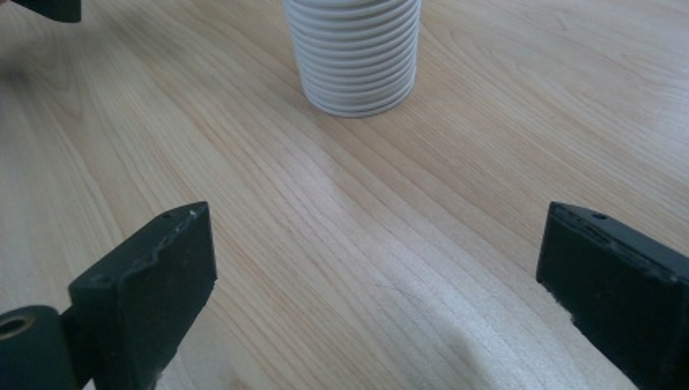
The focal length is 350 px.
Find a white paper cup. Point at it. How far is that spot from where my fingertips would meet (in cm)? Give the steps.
Where the fingertips would meet: at (371, 215), depth: about 11.2 cm
White paper cup: at (355, 36), depth: about 16.6 cm
Forward = object depth - fingertip depth = 16.6 - 11.2 = 5.4 cm
Right of the fingertips: about -0.4 cm
Down from the fingertips: about -8.1 cm
Distance = sqrt(forward^2 + right^2 + down^2) = sqrt(5.4^2 + (-0.4)^2 + (-8.1)^2) = 9.7 cm
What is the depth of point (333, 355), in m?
0.143
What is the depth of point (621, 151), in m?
0.179
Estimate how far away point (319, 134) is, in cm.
20.8
